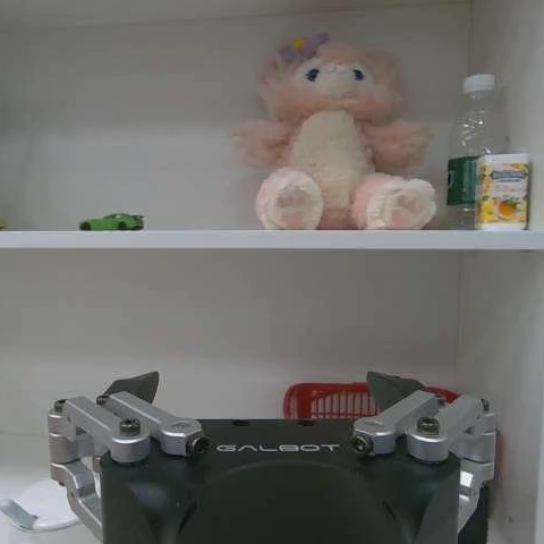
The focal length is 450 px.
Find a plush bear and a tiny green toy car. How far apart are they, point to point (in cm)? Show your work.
Plush bear: pixel (330, 135), depth ≈ 54.7 cm
Tiny green toy car: pixel (111, 221), depth ≈ 56.2 cm
Gap across the image ≈ 29.2 cm
Depth gap = 56.2 − 54.7 = 1.5 cm
Total distance = √(gap across the image² + depth gap²) = √(29.2² + 1.5²) = 29.2 cm
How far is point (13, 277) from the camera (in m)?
0.75
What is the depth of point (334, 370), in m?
0.69
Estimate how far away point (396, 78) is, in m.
0.60
